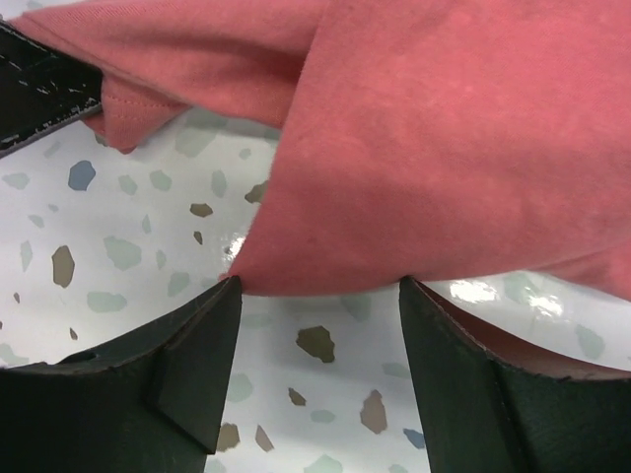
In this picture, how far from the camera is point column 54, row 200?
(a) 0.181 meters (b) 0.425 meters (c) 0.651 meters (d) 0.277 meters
(a) 0.181 meters
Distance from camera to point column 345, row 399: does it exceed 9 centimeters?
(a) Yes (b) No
(a) Yes
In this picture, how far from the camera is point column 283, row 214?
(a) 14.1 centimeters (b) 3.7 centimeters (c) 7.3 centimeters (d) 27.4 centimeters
(a) 14.1 centimeters
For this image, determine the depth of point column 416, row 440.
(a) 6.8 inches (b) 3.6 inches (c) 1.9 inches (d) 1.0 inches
(a) 6.8 inches
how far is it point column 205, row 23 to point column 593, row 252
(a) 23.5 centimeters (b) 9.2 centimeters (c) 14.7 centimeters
(c) 14.7 centimeters
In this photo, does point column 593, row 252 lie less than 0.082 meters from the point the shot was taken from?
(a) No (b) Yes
(a) No
